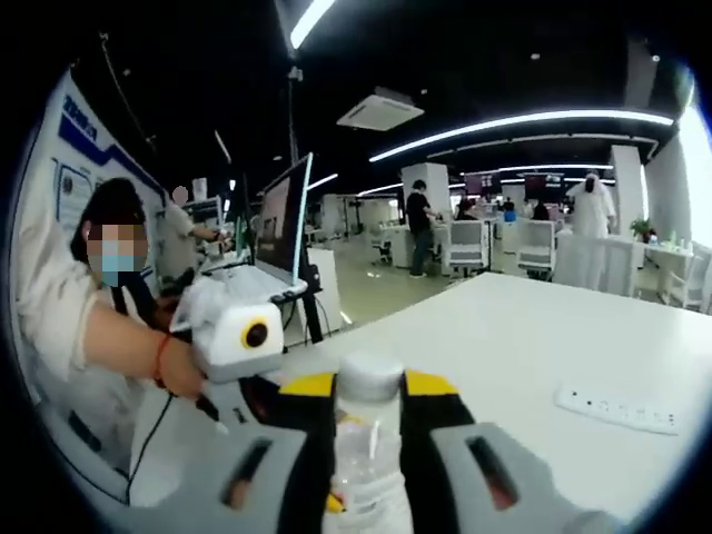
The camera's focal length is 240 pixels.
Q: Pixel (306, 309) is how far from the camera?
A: 599 mm or so.
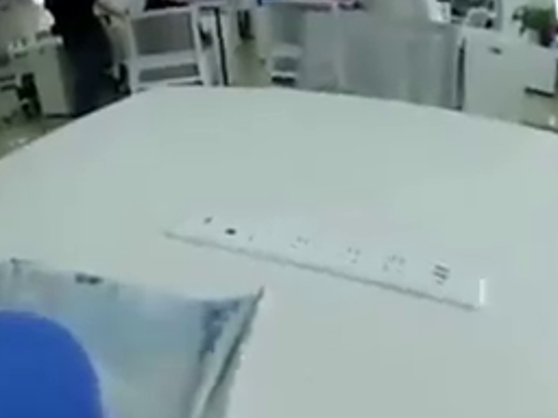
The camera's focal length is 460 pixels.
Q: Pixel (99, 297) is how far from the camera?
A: 163 mm or so.
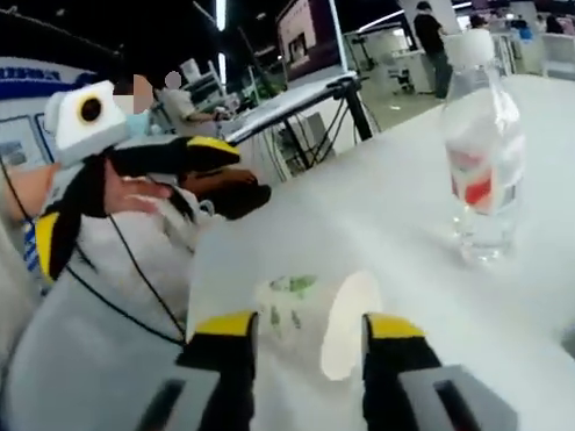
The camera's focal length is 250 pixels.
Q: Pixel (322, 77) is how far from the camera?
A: 449 mm or so.
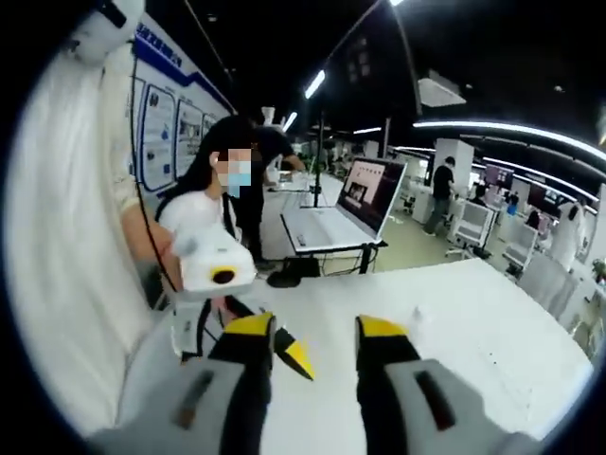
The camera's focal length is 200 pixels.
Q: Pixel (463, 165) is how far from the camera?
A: 4308 mm or so.
